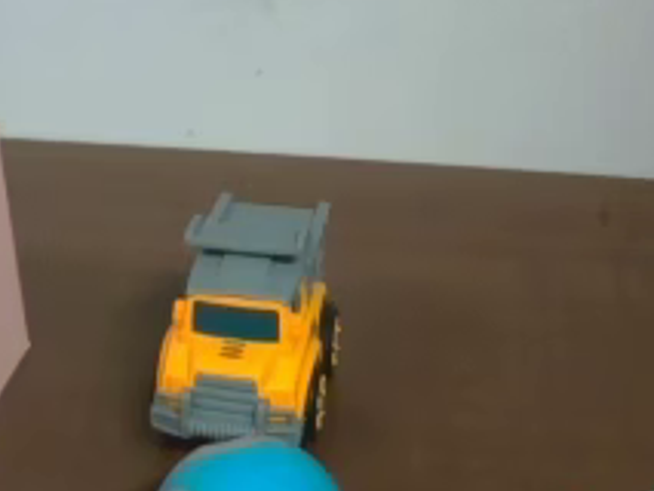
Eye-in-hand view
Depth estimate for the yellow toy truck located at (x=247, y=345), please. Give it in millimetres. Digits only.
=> 359
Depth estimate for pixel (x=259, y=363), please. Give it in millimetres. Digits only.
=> 353
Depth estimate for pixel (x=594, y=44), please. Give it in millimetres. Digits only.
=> 585
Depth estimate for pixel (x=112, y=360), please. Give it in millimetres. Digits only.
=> 424
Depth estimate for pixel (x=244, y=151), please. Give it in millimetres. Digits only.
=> 628
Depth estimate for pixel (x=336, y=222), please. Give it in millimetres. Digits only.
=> 550
